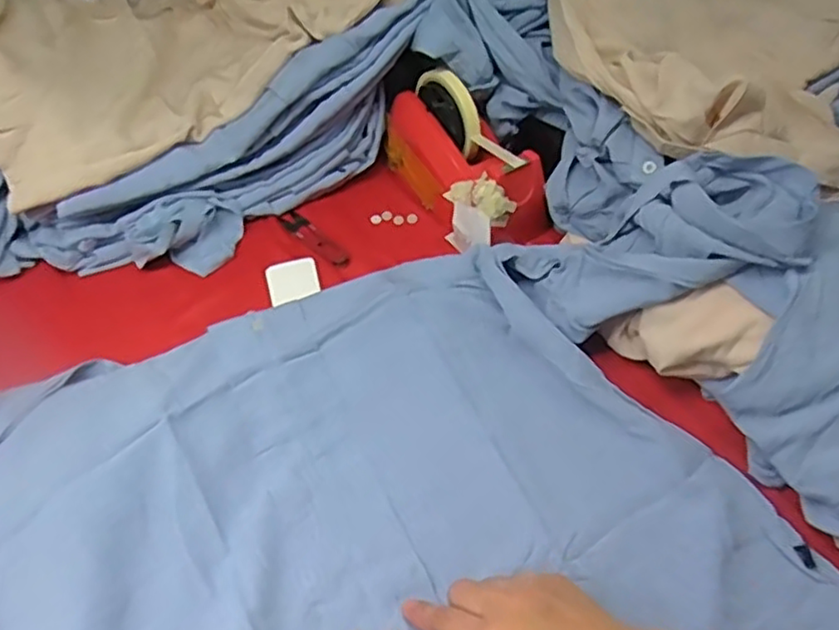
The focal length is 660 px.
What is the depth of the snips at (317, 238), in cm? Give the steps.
Edges: (283, 214), (347, 264)
Real span ≈ 8.1 cm
Apparent span = √((347 - 283)² + (264 - 214)²) = 81 px
Depth = focal length × real span / apparent span = 660 × 8.1 / 81 = 66.0 cm
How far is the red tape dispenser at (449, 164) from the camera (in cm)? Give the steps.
Edges: (395, 97), (538, 238)
Real span ≈ 19.6 cm
Apparent span = √((538 - 395)² + (238 - 97)²) = 201 px
Depth = focal length × real span / apparent span = 660 × 19.6 / 201 = 64.4 cm
